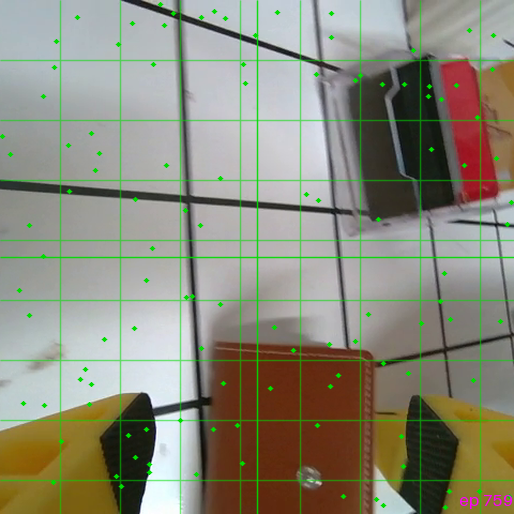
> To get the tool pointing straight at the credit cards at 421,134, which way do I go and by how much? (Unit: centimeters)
8.5 right, 2.7 up
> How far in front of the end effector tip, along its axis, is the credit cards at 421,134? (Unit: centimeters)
19.1
